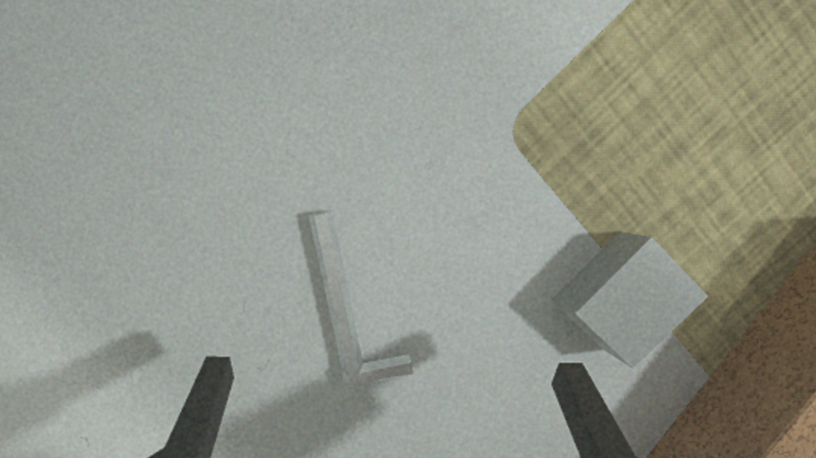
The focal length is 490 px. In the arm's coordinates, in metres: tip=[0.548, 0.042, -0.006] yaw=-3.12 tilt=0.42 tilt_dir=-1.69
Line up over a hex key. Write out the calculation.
Hex key: pixel (345, 312)
Where the gripper would land: (381, 333)
Error right in the image ≈ -0.014 m
Error up in the image ≈ 0.010 m
Image right, in the arm's axes = (cos(yaw), sin(yaw)) = (cos(-3.12), sin(-3.12)) = (-1.000, -0.022)
Image up, in the arm's axes = (-sin(yaw), cos(yaw)) = (0.022, -1.000)
Move = error right × image right + error up × image up = -0.014 × (-1.000, -0.022) + 0.010 × (0.022, -1.000) = (0.014, -0.010) m
Target = tip + move = (0.548, 0.042) + (0.014, -0.010) = (0.562, 0.032) m
Length of the move = √(0.014² + (-0.010)²) = 0.017 m
Lined up already (within 0.02 m)? 0.017 < 0.02, so yes
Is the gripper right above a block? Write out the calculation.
Block: pixel (629, 297)
Where the gripper would land: (381, 333)
Error right in the image ≈ 0.082 m
Error up in the image ≈ 0.019 m
Image right, in the arm's axes = (cos(yaw), sin(yaw)) = (cos(-3.12), sin(-3.12)) = (-1.000, -0.022)
Image up, in the arm's axes = (-sin(yaw), cos(yaw)) = (0.022, -1.000)
Move = error right × image right + error up × image up = 0.082 × (-1.000, -0.022) + 0.019 × (0.022, -1.000) = (-0.082, -0.021) m
Target = tip + move = (0.548, 0.042) + (-0.082, -0.021) = (0.466, 0.021) m
Length of the move = √((-0.082)² + (-0.021)²) = 0.085 m
Lined up (within 0.02 m)? 0.085 ≥ 0.02, so no
